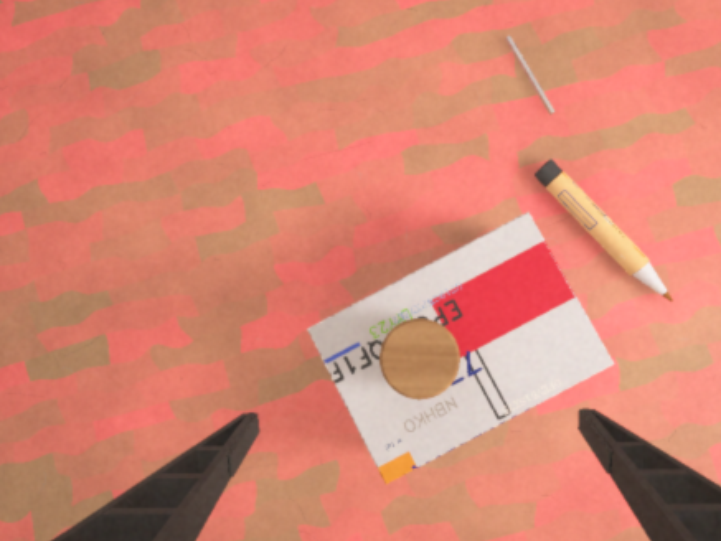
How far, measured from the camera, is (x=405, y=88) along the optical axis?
35.6cm

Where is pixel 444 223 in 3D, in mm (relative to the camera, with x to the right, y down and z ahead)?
(56, -31, 343)

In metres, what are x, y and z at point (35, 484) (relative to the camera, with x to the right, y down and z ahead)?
(-0.215, 0.142, 0.360)

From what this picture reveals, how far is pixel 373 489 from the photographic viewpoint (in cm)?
33.2

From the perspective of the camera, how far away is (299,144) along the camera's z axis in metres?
0.361

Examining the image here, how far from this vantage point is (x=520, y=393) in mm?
258

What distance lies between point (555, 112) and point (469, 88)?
60 millimetres

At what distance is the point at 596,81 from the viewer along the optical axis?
340 mm

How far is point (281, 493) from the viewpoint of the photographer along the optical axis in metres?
0.339

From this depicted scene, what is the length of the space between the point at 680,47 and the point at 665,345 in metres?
0.199

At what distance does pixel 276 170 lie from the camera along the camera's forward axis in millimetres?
361

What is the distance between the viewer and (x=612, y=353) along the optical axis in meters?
0.321
